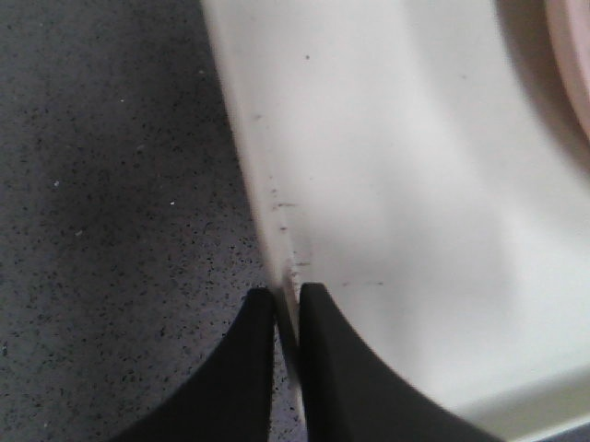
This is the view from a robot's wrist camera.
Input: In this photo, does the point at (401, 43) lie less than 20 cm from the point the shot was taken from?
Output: Yes
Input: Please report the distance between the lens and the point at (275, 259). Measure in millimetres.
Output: 141 mm
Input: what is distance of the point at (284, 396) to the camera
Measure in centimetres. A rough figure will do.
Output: 25 cm
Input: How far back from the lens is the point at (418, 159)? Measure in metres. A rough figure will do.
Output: 0.14 m
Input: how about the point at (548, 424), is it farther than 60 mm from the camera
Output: Yes
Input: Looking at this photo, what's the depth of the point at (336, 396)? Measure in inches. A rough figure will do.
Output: 3 in
